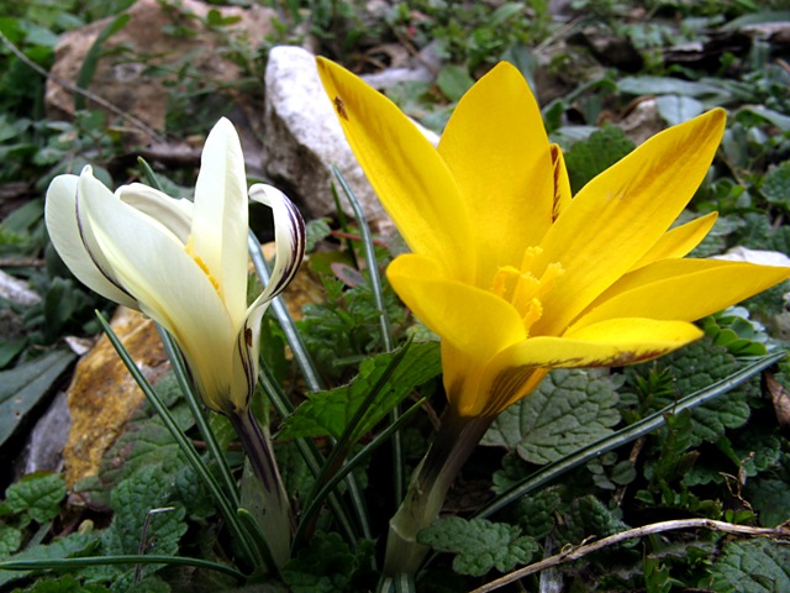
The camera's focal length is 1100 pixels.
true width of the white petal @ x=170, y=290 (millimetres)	10
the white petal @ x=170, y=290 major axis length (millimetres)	32
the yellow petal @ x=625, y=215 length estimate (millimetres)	42
